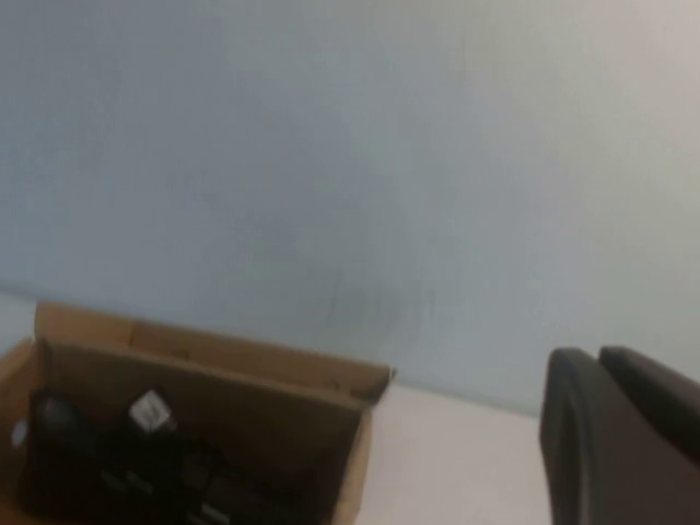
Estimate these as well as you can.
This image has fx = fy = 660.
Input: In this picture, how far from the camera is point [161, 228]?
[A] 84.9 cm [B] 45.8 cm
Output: [A]
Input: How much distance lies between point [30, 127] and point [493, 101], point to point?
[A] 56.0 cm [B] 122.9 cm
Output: [A]
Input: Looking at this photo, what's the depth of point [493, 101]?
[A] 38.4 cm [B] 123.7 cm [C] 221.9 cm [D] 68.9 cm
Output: [D]
